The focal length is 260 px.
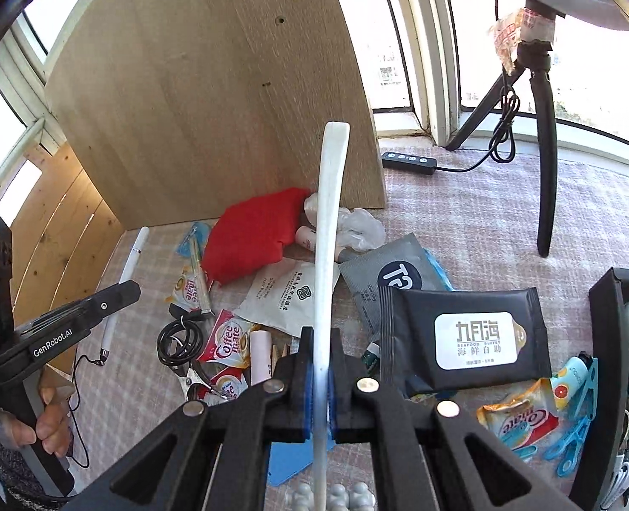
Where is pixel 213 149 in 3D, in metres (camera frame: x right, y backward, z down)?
(-0.117, -0.269, -0.122)

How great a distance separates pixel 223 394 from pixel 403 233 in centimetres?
23.4

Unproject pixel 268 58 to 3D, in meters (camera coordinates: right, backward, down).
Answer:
(-0.041, -0.178, -0.171)

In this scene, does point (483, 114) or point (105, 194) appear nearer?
point (483, 114)

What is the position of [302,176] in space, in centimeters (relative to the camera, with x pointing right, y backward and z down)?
(-1.3, -26.7, -8.2)

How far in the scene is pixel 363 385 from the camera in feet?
0.252

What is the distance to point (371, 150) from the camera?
0.730ft

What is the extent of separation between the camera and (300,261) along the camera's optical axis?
0.855 feet

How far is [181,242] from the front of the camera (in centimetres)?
35.6

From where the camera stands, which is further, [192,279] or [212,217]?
[212,217]

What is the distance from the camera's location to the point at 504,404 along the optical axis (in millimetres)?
121

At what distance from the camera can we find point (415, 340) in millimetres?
161

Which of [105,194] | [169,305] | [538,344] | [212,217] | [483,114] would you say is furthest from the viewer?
[105,194]

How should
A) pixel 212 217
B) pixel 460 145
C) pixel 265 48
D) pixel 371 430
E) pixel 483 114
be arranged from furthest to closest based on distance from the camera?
pixel 212 217, pixel 460 145, pixel 483 114, pixel 265 48, pixel 371 430

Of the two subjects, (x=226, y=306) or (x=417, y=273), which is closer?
(x=417, y=273)

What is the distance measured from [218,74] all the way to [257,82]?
4.4 cm

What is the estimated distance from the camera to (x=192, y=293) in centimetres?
29.9

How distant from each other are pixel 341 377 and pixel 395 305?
10.5cm

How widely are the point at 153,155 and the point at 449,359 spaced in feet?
1.335

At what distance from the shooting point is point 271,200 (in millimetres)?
269

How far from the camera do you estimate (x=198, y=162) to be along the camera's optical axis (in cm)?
28.9

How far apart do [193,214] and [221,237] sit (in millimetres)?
133

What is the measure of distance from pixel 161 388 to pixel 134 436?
0.318ft
